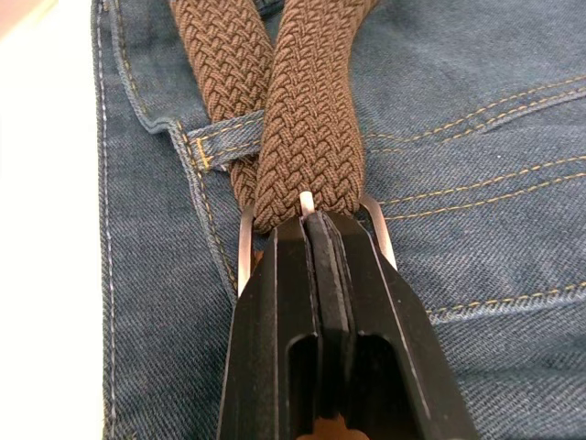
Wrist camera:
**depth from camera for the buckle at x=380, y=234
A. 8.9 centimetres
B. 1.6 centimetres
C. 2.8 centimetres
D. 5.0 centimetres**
A

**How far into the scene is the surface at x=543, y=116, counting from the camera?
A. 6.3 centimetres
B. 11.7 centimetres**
B

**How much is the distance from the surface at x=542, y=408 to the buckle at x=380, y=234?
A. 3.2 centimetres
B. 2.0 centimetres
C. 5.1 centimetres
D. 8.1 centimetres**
C

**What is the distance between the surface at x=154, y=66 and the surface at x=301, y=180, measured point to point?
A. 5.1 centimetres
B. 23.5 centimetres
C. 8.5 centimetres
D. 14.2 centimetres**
C

